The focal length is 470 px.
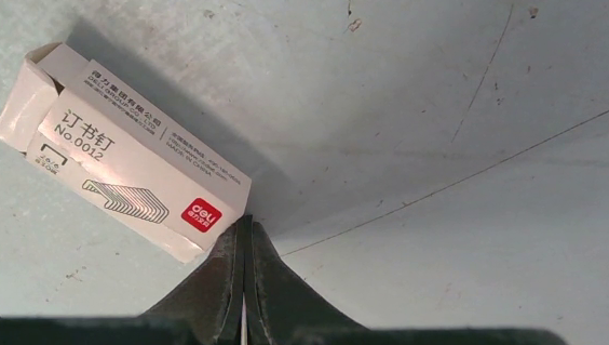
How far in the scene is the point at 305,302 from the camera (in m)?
0.082

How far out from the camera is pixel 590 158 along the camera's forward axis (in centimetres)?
12.8

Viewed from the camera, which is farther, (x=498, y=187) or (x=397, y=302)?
(x=397, y=302)

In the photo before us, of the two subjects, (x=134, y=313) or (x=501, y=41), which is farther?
(x=134, y=313)

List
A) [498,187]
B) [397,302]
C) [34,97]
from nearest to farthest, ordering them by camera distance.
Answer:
[34,97], [498,187], [397,302]

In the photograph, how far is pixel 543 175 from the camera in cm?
13.2

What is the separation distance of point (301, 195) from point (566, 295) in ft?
0.309

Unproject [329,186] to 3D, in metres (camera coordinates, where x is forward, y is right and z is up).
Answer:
(0.137, 0.007, -0.004)

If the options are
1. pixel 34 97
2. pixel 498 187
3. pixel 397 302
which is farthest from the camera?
pixel 397 302

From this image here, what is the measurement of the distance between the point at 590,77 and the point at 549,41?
0.047ft

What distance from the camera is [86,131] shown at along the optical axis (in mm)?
108

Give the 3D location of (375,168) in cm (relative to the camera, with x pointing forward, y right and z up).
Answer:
(13.2, 1.9, 0.1)

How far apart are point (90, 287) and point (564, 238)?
0.538 ft

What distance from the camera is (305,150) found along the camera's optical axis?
5.12 inches

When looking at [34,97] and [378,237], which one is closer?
[34,97]

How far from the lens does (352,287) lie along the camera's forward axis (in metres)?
0.164

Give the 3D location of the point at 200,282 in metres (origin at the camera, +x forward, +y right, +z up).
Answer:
(0.090, -0.021, -0.022)

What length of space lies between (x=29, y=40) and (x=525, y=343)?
0.125 m

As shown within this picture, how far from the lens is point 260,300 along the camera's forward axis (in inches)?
3.25

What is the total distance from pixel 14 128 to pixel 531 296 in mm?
164

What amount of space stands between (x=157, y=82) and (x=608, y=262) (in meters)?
0.142

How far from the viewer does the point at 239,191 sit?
12.6 cm

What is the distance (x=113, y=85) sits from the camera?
113 mm
